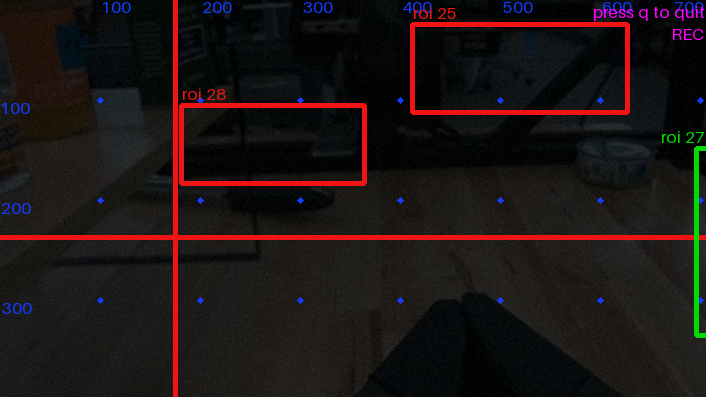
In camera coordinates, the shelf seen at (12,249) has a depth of 22.5 cm.
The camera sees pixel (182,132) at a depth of 38.3 cm.
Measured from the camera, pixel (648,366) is 37.1 cm away.
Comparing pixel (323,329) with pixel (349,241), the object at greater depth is pixel (349,241).
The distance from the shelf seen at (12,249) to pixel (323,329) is 24.3 cm.
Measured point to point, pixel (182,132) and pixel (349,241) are 22.0 cm apart.
